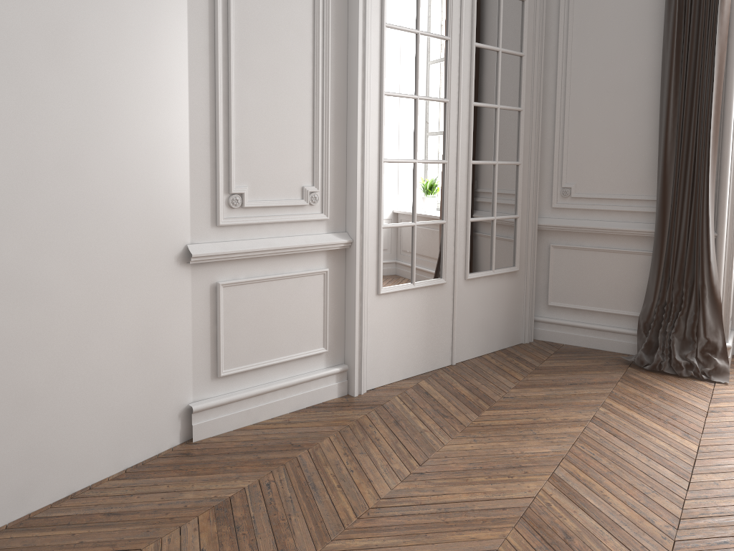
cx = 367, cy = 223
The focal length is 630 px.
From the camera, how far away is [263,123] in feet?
9.08

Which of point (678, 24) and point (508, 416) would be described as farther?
point (678, 24)

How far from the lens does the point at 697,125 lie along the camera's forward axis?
3612 millimetres

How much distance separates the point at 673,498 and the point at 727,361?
1590mm

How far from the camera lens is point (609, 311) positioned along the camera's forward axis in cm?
399

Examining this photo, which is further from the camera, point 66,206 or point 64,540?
point 66,206

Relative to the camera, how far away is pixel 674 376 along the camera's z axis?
353 cm

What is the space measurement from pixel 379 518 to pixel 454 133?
2124 mm

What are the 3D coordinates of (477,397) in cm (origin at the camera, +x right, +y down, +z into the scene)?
(55, 87, 316)

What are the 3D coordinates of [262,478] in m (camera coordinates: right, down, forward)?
(-0.38, 0.93, 2.32)

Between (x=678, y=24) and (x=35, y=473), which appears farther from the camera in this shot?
(x=678, y=24)

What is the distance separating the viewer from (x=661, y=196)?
3685mm

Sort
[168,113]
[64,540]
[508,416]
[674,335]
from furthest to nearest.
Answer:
[674,335], [508,416], [168,113], [64,540]

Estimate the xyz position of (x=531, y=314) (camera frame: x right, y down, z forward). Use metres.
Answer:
(1.08, 0.59, 4.16)

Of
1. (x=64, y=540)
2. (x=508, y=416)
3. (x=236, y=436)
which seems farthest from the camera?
(x=508, y=416)

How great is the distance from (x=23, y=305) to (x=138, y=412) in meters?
0.65

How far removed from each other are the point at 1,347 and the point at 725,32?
3712 millimetres

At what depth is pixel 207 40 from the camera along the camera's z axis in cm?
256

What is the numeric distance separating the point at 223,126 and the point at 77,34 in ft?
2.24

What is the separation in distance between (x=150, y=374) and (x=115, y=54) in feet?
3.93

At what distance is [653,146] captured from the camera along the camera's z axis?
3.81 meters

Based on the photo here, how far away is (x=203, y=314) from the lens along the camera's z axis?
8.67ft

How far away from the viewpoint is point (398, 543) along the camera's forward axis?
1931mm
